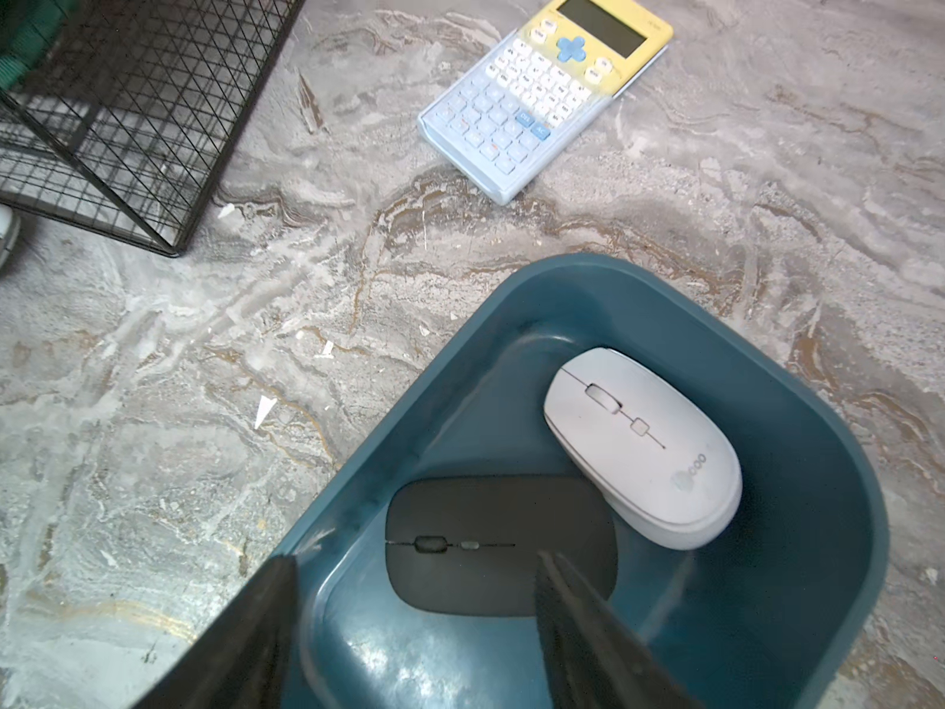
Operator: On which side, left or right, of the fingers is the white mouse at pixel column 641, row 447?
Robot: Right, judging by the image.
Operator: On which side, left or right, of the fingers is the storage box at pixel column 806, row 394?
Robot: Right, judging by the image.
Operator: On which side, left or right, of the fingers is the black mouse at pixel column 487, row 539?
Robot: Right, judging by the image.
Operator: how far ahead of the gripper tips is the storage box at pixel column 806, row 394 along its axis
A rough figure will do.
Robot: Roughly 3 in.
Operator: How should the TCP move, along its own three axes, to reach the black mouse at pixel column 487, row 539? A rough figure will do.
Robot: Go 1 in to the right, 3 in down and 3 in forward.
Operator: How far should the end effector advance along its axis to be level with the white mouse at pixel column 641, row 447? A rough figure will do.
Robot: Estimated 3 in.
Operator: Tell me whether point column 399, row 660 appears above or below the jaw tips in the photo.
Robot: In the photo, point column 399, row 660 is below the jaw tips.
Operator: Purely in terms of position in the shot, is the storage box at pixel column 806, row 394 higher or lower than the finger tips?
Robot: The storage box at pixel column 806, row 394 is higher in the shot.
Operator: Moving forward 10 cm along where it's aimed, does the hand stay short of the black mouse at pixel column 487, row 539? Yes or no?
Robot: No
